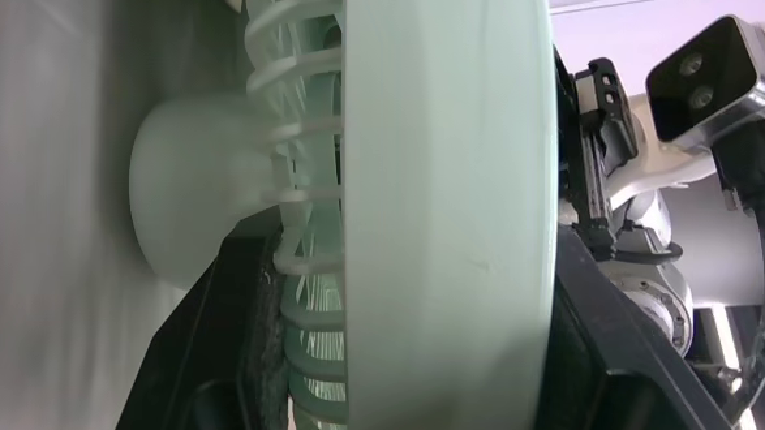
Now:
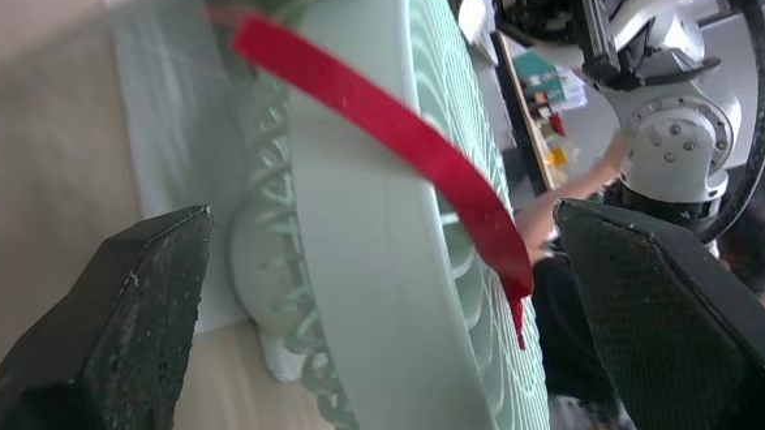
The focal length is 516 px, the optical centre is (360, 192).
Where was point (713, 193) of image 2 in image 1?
hidden
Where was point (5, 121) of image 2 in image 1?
out of view
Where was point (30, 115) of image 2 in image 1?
out of view
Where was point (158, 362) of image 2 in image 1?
on the gripper
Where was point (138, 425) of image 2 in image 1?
on the gripper
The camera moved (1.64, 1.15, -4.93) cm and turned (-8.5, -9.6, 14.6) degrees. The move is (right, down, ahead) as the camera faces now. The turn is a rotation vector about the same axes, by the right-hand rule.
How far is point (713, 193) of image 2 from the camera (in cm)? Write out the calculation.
Same point in image 1: hidden, so can't triangulate
Depth by eye ~ 28.8 cm
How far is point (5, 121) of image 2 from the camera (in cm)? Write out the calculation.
Same point in image 1: out of view, so can't triangulate
Depth by eye ~ 10.3 cm
